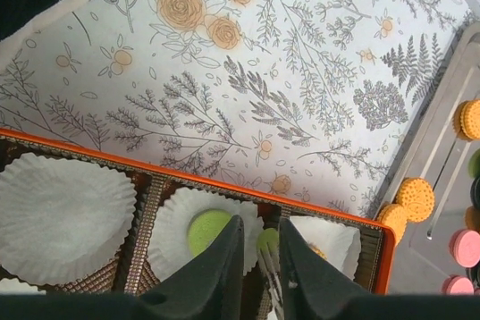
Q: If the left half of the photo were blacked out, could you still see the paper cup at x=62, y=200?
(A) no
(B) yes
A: A
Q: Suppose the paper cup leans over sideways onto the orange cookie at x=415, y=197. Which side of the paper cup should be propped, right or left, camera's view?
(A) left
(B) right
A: B
